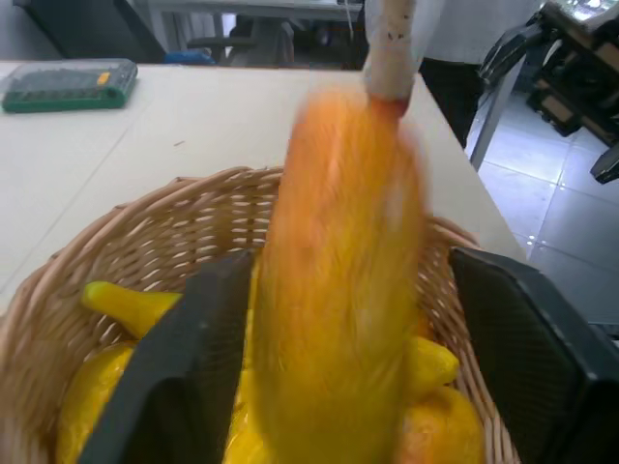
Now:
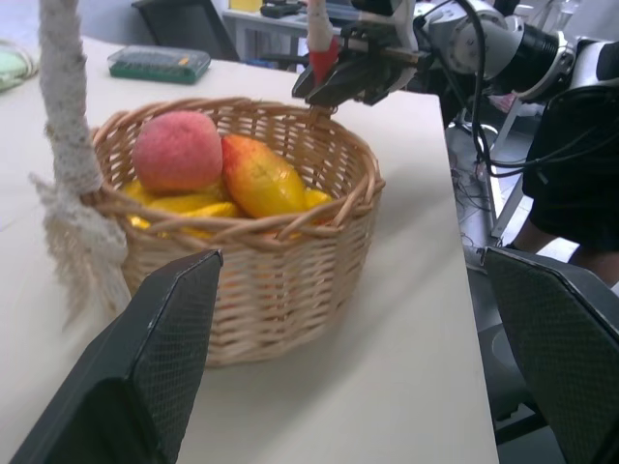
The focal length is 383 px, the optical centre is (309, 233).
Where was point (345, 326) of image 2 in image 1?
out of view
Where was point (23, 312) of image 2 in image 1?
out of view
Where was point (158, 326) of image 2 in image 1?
on the gripper
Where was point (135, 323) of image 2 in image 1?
on the gripper
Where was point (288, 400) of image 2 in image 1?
out of view
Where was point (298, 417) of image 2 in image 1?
out of view
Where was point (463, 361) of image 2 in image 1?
out of view
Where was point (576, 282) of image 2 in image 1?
on the gripper
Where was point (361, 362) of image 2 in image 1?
out of view
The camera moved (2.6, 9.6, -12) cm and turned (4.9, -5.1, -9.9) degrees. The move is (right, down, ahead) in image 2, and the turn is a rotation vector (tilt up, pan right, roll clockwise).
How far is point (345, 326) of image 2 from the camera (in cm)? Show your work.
Same point in image 1: out of view, so can't triangulate
Estimated depth: about 26.1 cm
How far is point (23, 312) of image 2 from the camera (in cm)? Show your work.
Same point in image 1: out of view, so can't triangulate
Estimated depth: about 24.0 cm
